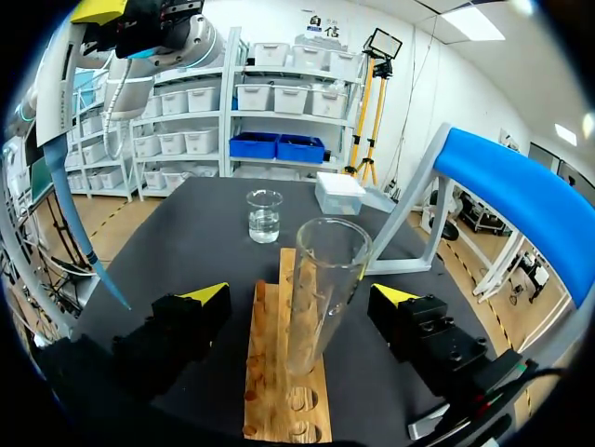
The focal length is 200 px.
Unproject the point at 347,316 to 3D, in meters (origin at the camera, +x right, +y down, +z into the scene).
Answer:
(0.064, 0.138, 0.244)

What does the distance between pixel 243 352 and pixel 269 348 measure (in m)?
0.034

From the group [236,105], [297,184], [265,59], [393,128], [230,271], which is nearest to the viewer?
[230,271]

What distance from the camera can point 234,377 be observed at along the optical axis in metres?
0.153

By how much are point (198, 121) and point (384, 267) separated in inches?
93.33

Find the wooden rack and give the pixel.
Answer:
(270, 391)

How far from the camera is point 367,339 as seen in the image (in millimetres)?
211

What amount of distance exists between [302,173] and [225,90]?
4.105 feet

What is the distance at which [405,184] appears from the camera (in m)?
2.516

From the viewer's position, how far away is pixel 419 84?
5.785 ft

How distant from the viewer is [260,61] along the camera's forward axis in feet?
4.076

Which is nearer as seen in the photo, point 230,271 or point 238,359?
point 238,359

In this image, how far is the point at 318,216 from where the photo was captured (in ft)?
1.553

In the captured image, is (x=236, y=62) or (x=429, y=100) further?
(x=429, y=100)

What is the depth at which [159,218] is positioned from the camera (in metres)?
0.380

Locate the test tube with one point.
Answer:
(321, 289)

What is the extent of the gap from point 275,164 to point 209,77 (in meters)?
1.247

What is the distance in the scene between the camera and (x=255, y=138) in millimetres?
2004

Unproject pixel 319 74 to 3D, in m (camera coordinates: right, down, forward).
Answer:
(0.147, -1.179, 1.315)
